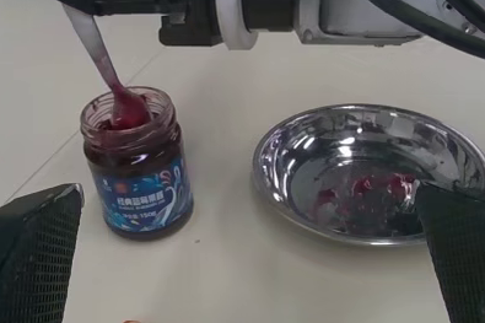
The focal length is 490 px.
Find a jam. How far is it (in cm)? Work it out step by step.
Location: (138, 165)
Endpoints: (92, 173), (182, 154)
Span in the image = sqrt((182 - 92)^2 + (173 - 154)^2) = 92 px
Physical span ≈ 5.1 cm
Distance from the camera = focal length * physical span / span in the image = 490 * 5.1 / 92 = 27.2 cm
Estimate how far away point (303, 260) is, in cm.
27.2
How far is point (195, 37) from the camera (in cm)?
23.8
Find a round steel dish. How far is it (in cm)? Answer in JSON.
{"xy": [339, 168], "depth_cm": 33.0}
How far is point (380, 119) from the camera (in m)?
0.34
